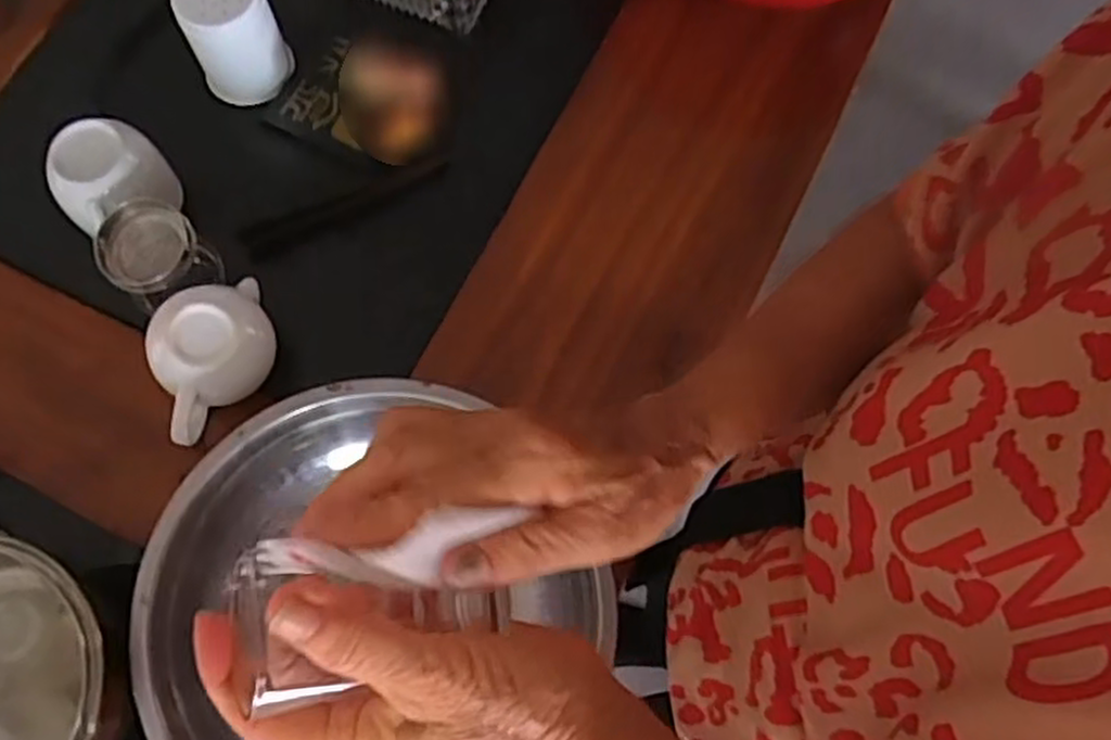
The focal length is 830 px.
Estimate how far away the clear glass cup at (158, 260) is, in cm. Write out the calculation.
Edge pixels: (117, 207), (182, 291)
Physical span ≈ 7.1 cm
Span in the image = √((182 - 117)² + (291 - 207)²) = 106 px
Depth = focal length · physical span / span in the image = 830 · 7.1 / 106 = 55.6 cm
